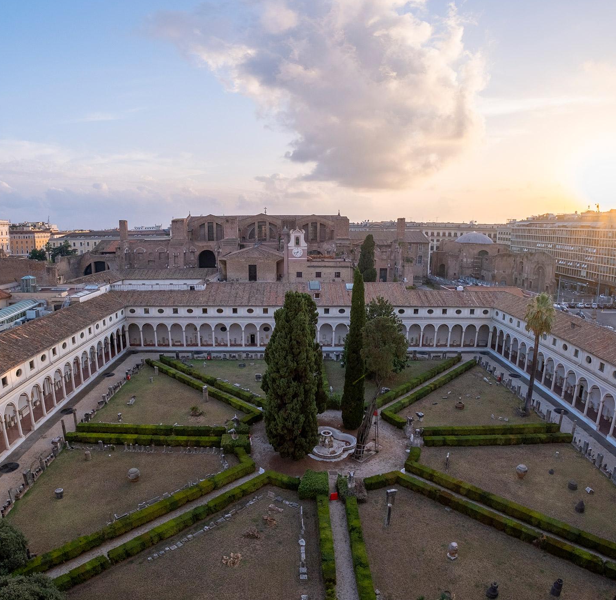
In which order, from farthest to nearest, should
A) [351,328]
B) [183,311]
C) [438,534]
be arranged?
[183,311] → [351,328] → [438,534]

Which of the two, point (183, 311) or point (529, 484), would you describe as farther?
point (183, 311)

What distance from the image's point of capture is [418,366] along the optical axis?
4705cm

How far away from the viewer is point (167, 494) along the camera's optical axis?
24691mm

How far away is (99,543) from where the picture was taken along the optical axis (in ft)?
67.6

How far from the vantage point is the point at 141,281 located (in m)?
60.6

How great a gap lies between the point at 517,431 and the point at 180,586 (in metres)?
23.6

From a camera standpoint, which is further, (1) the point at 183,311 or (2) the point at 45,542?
(1) the point at 183,311

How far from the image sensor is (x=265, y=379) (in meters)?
29.7

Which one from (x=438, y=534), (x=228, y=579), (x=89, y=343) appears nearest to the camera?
(x=228, y=579)

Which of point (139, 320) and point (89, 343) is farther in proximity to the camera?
point (139, 320)

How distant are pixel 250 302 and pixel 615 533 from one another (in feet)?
119

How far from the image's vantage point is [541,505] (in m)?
24.9

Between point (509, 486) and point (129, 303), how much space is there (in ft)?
130

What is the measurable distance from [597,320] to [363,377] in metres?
42.2

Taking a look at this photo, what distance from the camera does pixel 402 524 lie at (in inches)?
913

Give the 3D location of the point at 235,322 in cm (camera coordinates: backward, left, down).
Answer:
(-5119, 780, 252)

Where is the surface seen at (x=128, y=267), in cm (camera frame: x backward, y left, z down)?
(-7213, 2724, -487)

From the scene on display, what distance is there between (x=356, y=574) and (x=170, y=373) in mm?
28158

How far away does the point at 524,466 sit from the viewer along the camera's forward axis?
27.2 metres

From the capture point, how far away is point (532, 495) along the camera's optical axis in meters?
25.9

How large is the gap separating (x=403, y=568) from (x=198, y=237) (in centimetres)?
6590

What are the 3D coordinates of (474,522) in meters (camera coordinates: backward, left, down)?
(-23.69, -8.18, 10.99)
